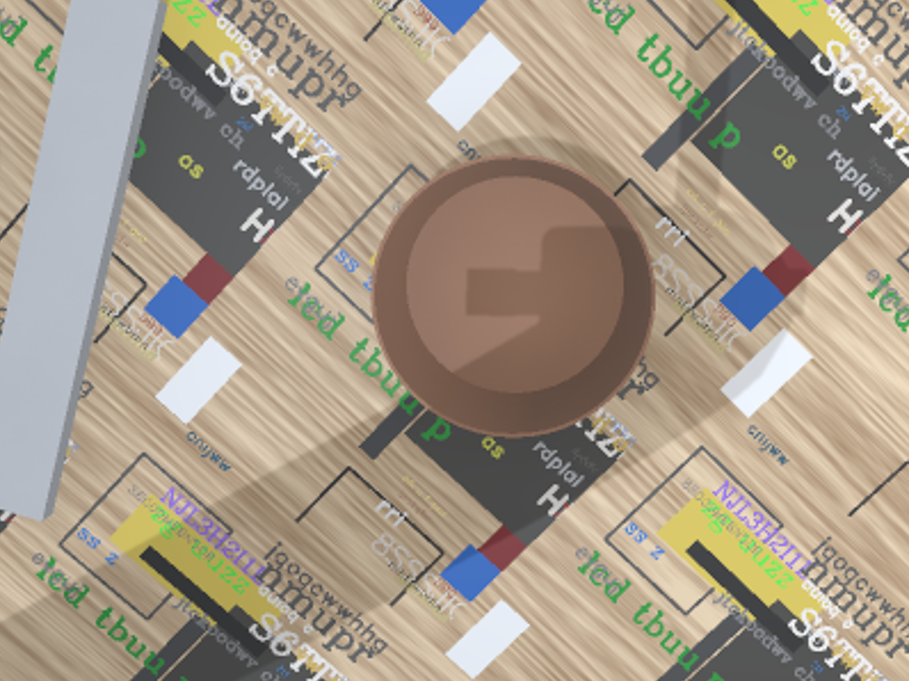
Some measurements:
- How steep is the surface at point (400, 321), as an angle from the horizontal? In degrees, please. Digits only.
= 78
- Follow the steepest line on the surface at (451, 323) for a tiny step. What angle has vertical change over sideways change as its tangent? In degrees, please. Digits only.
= 0
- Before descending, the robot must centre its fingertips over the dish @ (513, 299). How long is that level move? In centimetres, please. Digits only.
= 4.2
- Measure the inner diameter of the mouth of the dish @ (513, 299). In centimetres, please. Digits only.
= 10.6
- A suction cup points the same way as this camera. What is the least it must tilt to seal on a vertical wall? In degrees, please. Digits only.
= 79
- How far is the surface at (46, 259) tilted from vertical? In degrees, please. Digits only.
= 90
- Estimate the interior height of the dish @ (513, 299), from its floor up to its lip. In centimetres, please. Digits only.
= 3.9
